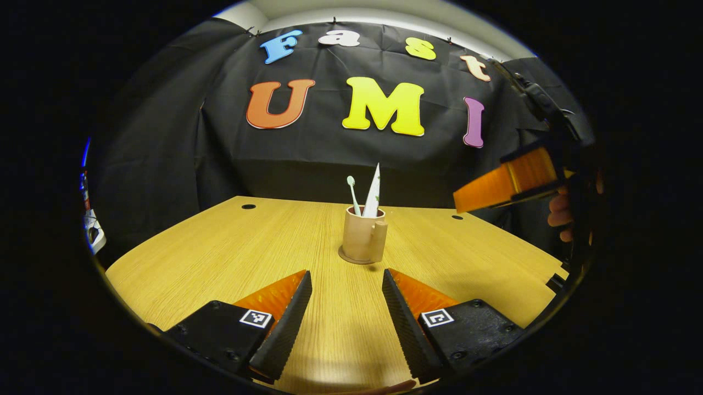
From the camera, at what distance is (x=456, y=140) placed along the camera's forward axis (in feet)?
2.03

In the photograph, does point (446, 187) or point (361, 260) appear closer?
point (361, 260)

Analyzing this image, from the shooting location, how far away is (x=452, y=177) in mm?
673

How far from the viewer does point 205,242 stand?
0.877 ft

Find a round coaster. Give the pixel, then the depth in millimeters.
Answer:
[351,260], 301 millimeters

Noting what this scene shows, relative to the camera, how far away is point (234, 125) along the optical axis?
0.54 m

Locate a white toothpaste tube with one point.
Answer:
(374, 192)

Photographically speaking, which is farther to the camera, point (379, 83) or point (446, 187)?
point (446, 187)

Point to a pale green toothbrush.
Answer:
(352, 193)

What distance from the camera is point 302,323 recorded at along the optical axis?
0.494ft

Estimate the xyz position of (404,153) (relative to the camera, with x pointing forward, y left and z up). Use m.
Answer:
(0.640, -0.221, 0.218)

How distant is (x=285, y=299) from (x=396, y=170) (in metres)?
0.64

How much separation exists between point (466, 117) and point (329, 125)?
625 mm

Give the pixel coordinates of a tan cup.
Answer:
[362,235]

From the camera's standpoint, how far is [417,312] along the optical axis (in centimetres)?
7.9

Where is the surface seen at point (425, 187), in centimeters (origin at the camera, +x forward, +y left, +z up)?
(68.9, -32.6, 7.1)

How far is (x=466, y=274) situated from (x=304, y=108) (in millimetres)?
760

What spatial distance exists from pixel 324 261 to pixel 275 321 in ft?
0.74

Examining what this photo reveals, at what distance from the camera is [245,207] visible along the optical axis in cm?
51.9

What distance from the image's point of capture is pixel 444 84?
0.57 meters

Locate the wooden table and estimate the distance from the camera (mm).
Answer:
[219, 252], 252 mm

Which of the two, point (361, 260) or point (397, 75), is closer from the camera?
point (361, 260)
